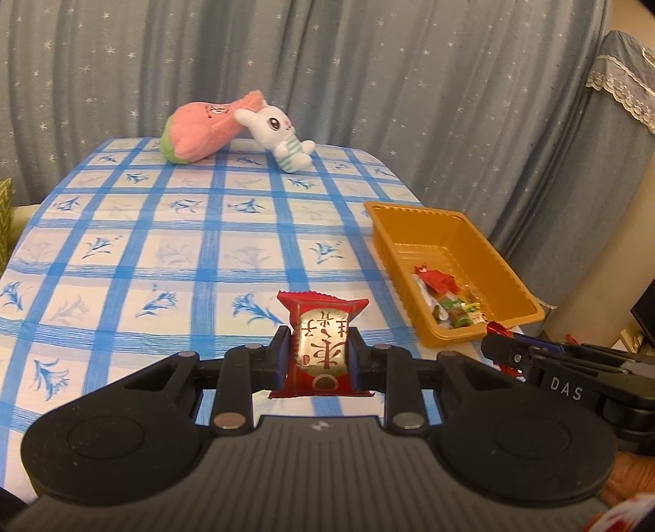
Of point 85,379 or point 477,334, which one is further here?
point 477,334

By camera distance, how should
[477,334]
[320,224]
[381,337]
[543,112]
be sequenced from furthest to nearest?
[543,112]
[320,224]
[381,337]
[477,334]

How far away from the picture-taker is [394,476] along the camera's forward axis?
4.4cm

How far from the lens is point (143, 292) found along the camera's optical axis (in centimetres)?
33.2

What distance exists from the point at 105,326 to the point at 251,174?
1.439ft

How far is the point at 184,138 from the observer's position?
0.53 meters

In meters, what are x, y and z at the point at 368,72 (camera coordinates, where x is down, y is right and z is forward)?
(-0.564, 0.148, 0.796)

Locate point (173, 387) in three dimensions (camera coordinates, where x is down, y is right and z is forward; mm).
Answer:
(35, -39, 71)

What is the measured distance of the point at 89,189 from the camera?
463mm

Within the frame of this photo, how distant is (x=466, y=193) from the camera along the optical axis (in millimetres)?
1160

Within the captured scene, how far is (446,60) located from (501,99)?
32.3cm

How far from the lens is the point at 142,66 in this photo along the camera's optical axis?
1.975 ft

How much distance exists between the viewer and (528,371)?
0.442ft

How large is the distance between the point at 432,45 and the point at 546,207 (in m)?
0.85

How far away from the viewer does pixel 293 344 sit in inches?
5.21

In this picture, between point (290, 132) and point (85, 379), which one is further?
point (290, 132)

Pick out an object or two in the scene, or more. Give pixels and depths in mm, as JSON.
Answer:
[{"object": "white bunny", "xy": [281, 135], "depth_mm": 591}, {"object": "tabletop", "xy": [164, 254], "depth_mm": 389}, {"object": "pink plush", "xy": [201, 133], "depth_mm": 545}]

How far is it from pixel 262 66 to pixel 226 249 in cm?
53.9
